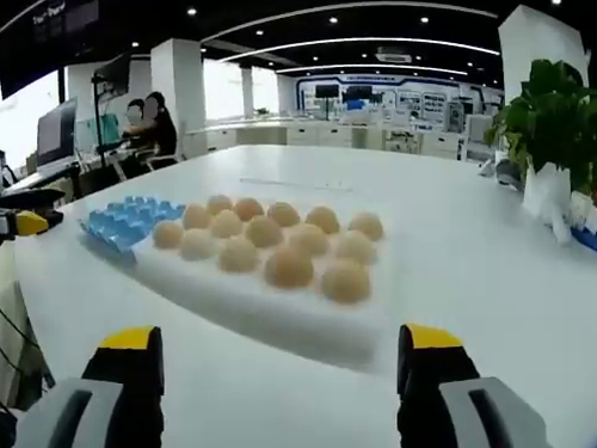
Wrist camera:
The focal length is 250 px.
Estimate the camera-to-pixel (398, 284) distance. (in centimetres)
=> 25
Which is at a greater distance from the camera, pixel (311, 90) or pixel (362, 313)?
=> pixel (311, 90)
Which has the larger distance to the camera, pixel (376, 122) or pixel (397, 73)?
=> pixel (397, 73)
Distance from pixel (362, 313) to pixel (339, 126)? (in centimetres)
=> 268
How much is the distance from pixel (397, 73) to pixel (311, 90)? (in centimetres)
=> 242
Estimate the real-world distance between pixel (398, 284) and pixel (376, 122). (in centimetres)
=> 295
